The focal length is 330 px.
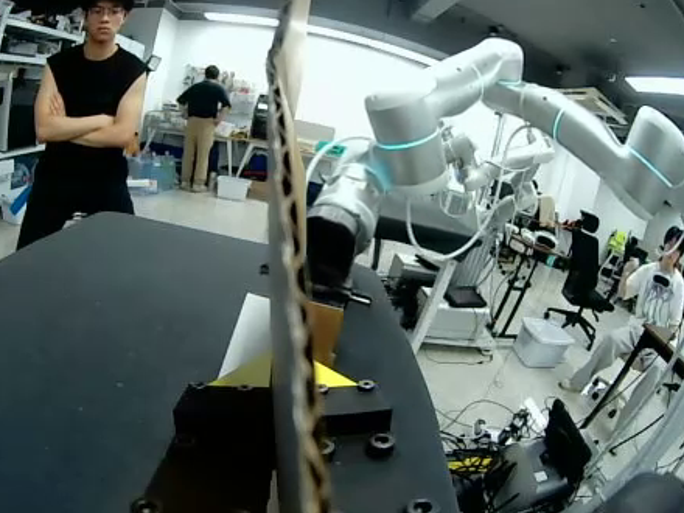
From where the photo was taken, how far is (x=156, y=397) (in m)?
0.26

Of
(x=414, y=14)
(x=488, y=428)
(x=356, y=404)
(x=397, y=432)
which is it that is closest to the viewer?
(x=356, y=404)

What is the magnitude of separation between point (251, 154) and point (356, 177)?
13.371ft

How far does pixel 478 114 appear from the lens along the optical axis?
459.9 centimetres

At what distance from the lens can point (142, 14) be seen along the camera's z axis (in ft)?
10.19

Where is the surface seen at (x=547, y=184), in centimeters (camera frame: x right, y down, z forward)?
(373.6, -118.1, 493.4)

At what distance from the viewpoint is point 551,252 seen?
72.38 inches

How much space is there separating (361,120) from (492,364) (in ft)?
12.66

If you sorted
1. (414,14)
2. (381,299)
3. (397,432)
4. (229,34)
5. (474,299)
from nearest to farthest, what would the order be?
1. (397,432)
2. (381,299)
3. (474,299)
4. (414,14)
5. (229,34)

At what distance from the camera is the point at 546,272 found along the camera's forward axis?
473.9 centimetres

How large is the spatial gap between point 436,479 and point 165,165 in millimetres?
3969

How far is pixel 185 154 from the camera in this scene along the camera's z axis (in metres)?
3.72

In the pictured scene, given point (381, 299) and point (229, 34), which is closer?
point (381, 299)

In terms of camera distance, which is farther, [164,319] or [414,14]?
[414,14]

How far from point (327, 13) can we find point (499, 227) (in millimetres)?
3706

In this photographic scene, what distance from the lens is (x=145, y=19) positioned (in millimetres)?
3146

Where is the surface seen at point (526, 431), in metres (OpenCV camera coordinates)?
(0.970, 0.878, 1.301)

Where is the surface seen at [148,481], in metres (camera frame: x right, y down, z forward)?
(-0.139, 0.182, 0.179)

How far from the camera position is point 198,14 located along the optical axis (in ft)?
11.94

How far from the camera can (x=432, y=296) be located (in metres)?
1.59

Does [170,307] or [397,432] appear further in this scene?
[170,307]

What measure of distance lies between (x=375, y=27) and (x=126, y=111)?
4011 millimetres

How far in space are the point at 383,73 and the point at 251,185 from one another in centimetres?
261.4
